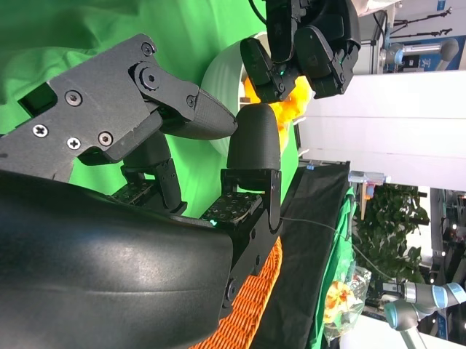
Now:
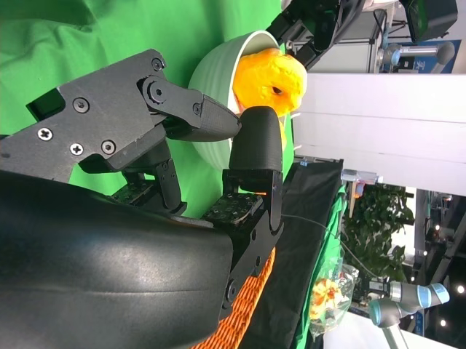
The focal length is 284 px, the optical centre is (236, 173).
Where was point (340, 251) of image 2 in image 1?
[352, 253]
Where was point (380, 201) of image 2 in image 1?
[392, 201]
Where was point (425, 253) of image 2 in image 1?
[443, 253]
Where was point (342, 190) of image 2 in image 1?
[350, 191]
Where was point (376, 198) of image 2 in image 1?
[388, 199]
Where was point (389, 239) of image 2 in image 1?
[404, 240]
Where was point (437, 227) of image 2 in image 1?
[454, 226]
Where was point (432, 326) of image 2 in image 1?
[455, 330]
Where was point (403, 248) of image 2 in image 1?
[418, 249]
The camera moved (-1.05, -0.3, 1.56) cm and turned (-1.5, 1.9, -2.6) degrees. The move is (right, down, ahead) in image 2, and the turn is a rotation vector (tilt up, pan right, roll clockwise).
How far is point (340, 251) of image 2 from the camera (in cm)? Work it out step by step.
In image 1: (352, 253)
Lens distortion: small
With the camera's turn undone = (352, 253) rotated by (1.5, -1.9, 2.6) degrees = (337, 249)
Shift in x = 337 − 340 = -3 px, too small to triangulate
Estimated depth ≈ 109.0 cm
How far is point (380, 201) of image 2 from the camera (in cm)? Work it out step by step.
In image 1: (392, 201)
Lens distortion: small
With the camera's turn undone = (392, 201) rotated by (1.5, -1.9, 2.6) degrees = (378, 200)
Shift in x = 378 − 380 = -2 px, too small to triangulate
Estimated depth ≈ 415.6 cm
